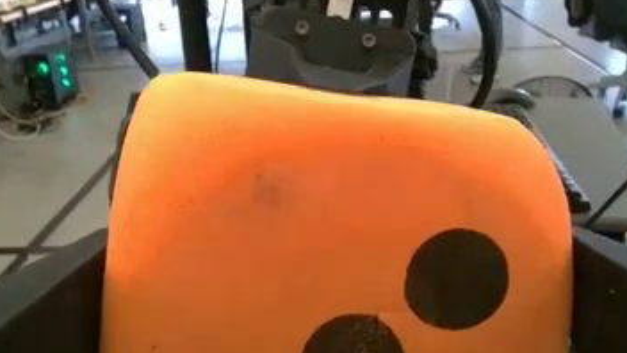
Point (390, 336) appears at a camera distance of 9.3 cm.
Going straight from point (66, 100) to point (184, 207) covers 421.8 cm.
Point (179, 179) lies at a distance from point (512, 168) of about 5.2 cm.
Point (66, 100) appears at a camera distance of 390.8 cm.
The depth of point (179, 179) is 8.6 cm.
